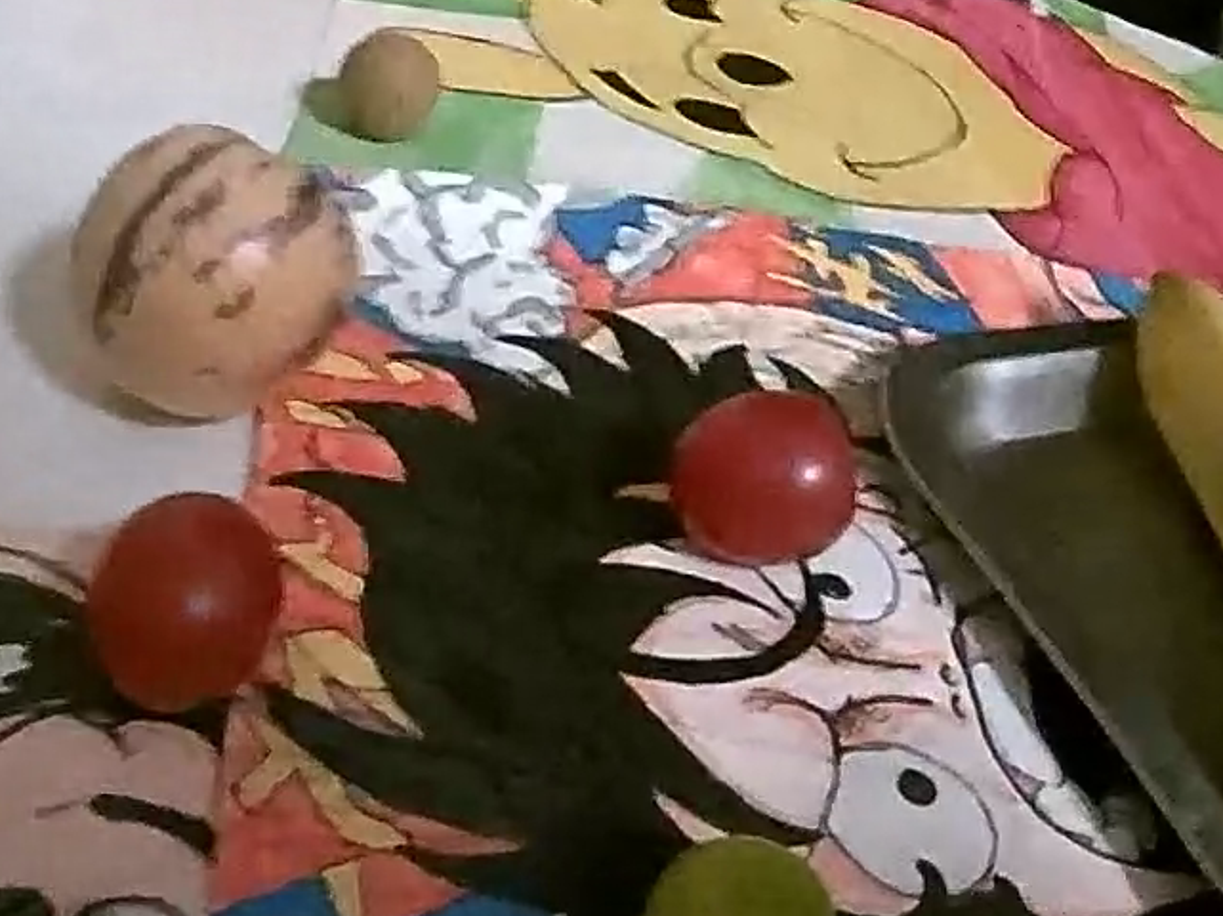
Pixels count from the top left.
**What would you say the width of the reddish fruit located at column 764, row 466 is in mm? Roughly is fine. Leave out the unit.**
33

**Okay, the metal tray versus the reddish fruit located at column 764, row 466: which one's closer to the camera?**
reddish fruit

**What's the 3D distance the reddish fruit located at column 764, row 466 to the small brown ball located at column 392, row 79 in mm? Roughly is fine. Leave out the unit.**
159

